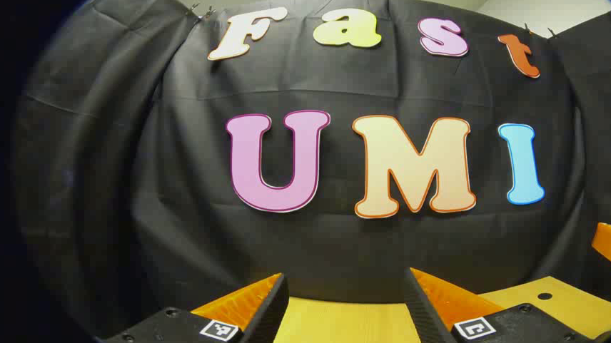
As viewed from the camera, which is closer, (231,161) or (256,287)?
(256,287)

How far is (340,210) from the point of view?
0.592 m

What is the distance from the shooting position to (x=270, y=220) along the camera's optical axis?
623mm

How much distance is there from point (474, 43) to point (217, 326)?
41.61 inches

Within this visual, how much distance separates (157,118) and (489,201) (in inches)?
45.26

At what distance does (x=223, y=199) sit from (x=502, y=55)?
1.171m

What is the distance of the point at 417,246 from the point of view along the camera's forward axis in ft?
1.774

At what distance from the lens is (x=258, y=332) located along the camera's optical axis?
0.080 metres

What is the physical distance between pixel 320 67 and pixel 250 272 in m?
0.762

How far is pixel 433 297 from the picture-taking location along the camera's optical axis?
92 mm

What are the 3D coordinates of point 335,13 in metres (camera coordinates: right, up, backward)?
(0.084, 0.729, -0.710)

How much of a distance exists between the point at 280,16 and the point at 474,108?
0.857 m

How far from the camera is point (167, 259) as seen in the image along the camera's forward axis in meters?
0.623

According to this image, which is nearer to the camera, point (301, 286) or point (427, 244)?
point (427, 244)

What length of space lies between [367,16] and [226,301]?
3.295 feet

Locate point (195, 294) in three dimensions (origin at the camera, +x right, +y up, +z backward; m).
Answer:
(-0.407, -0.474, -0.620)

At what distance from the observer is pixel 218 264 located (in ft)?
2.110

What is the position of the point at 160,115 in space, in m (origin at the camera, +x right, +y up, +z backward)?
(-0.546, 0.228, -0.700)

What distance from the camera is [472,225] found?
1.636ft

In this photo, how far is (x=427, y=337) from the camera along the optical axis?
0.069m

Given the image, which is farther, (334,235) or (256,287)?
(334,235)
